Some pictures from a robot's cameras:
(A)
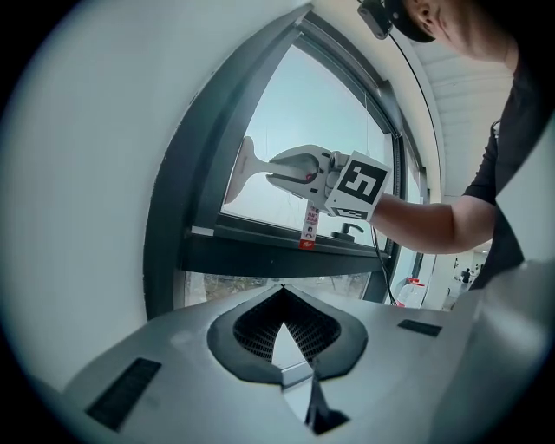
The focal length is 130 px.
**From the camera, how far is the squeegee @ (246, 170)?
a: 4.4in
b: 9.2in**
b: 9.2in

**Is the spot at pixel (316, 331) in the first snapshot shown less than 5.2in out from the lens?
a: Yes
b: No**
a: Yes

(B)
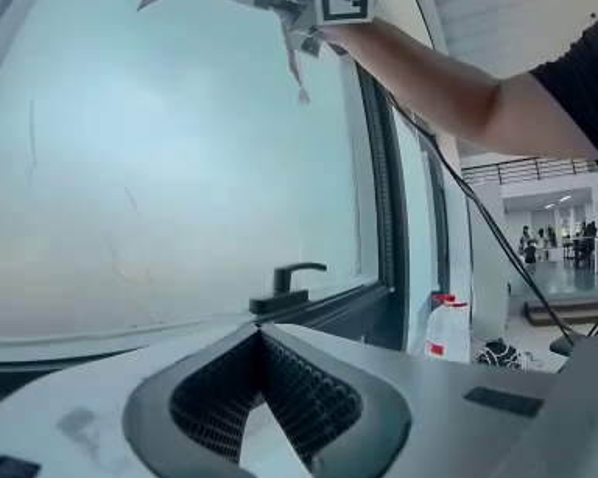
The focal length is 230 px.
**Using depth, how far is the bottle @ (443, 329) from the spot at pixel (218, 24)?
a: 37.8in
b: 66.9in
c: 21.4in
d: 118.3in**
b: 66.9in

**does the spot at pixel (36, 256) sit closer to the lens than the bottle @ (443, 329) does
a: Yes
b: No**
a: Yes

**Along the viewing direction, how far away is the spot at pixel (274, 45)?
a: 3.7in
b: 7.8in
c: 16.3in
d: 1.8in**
c: 16.3in

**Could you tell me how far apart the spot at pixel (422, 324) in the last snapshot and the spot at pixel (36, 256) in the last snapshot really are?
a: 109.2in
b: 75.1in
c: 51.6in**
b: 75.1in

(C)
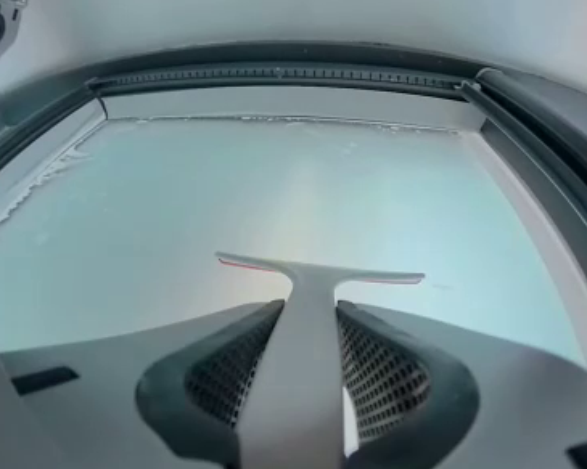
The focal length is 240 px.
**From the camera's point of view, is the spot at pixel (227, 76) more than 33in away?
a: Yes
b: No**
b: No

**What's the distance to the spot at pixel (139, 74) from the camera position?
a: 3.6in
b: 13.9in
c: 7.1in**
b: 13.9in

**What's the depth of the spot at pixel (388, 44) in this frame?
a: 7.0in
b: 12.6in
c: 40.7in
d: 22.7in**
b: 12.6in

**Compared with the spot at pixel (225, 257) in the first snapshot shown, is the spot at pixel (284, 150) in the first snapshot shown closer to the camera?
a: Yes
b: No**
b: No

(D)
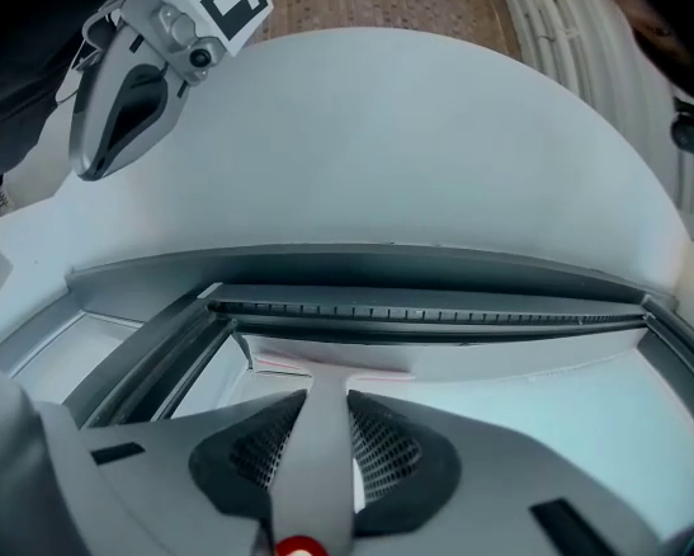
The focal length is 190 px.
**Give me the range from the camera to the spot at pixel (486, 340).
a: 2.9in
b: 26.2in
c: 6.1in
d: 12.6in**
c: 6.1in

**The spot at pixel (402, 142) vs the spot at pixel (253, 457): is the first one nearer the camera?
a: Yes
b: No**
b: No

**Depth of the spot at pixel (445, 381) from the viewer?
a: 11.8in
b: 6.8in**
b: 6.8in

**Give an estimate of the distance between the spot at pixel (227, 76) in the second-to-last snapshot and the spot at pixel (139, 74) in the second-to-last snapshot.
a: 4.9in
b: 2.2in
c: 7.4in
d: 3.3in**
c: 7.4in

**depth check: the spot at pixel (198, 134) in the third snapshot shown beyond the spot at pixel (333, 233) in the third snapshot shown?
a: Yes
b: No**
a: Yes

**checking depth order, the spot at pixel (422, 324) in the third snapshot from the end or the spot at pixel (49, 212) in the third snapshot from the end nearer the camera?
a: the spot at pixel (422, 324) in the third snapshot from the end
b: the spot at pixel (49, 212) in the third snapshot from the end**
b: the spot at pixel (49, 212) in the third snapshot from the end

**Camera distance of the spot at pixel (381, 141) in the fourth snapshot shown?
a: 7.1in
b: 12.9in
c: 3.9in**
a: 7.1in

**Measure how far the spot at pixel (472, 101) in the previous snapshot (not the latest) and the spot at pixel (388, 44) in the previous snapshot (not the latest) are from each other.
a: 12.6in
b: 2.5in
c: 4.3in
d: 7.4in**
d: 7.4in

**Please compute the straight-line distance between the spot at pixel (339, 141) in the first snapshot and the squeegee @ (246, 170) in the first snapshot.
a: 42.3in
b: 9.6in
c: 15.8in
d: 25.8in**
c: 15.8in

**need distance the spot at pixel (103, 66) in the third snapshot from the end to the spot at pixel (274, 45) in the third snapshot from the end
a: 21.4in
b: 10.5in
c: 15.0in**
c: 15.0in

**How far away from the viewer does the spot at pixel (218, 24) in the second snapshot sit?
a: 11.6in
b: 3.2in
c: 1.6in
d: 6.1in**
a: 11.6in

